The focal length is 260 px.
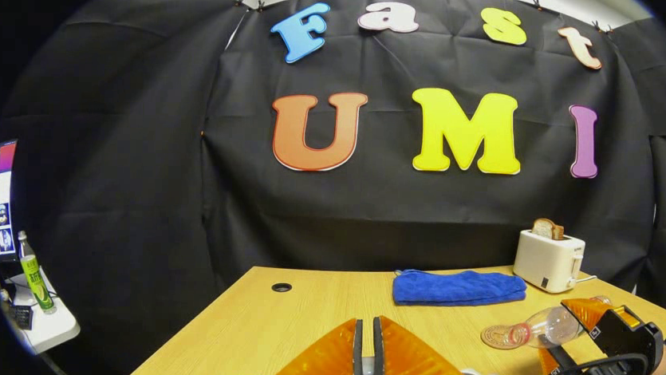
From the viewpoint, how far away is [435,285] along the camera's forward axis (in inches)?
20.83

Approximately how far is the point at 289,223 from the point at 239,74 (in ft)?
2.13

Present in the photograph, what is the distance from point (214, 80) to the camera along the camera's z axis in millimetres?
819

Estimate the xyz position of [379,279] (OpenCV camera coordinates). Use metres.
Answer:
(0.122, 0.284, 0.642)

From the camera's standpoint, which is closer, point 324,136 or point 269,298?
point 269,298

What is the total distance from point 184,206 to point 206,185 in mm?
115

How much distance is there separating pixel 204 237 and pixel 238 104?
0.52 meters

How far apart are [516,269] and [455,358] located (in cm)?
46.7

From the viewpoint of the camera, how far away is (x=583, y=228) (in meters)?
0.54

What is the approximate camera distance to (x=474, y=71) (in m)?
0.67

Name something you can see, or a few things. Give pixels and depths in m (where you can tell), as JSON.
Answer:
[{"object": "green bottle", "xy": [33, 274]}, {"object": "white toaster", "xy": [548, 260], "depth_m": 0.445}, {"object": "folded blue towel", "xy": [459, 288], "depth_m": 0.492}]

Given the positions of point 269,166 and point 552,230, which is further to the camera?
point 269,166

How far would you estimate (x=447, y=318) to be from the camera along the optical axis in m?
0.41

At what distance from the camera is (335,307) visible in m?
0.49

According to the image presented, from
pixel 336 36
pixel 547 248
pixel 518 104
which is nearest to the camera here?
pixel 547 248

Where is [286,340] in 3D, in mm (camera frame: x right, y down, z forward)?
(-90, 291, 359)

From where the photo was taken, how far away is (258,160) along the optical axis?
2.564ft

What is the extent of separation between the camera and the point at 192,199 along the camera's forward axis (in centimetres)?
74.3
